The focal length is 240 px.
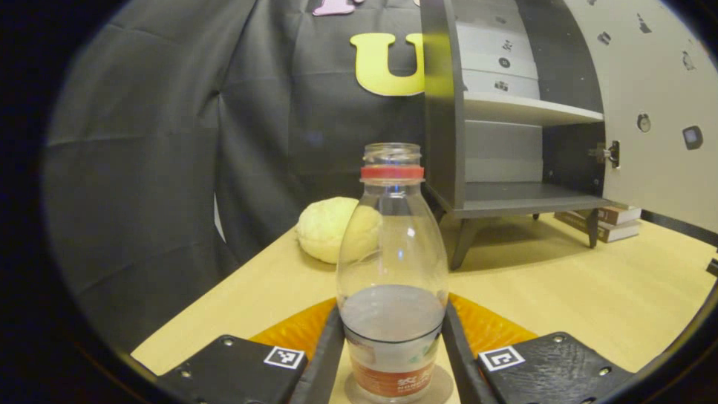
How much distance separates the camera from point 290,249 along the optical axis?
0.53m

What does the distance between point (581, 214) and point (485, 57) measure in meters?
0.59

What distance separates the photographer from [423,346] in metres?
0.10

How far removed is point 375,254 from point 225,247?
0.88 meters

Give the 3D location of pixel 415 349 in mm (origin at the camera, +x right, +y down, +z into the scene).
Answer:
(26, 91, 101)

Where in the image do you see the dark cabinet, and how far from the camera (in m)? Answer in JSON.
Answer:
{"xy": [506, 99], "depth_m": 0.297}

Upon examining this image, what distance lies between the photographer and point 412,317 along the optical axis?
0.10 m

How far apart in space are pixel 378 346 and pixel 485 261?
0.40 meters

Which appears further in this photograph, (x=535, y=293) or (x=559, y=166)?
(x=559, y=166)

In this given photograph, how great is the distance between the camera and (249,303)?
318mm

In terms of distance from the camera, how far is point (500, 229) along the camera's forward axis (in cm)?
56.0

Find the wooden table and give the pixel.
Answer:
(588,292)

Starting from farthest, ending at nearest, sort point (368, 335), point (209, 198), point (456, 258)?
point (209, 198), point (456, 258), point (368, 335)

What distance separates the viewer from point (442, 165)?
43.5 cm

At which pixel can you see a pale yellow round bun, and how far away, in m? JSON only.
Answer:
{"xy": [327, 229], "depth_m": 0.412}

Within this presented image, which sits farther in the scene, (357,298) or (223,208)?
(223,208)

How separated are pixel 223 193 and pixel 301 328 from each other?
821 millimetres

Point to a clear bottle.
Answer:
(392, 270)

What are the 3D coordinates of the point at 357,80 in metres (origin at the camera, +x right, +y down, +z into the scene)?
(-0.018, -0.459, 0.700)

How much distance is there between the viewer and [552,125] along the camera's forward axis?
1.463ft

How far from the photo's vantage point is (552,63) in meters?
0.39
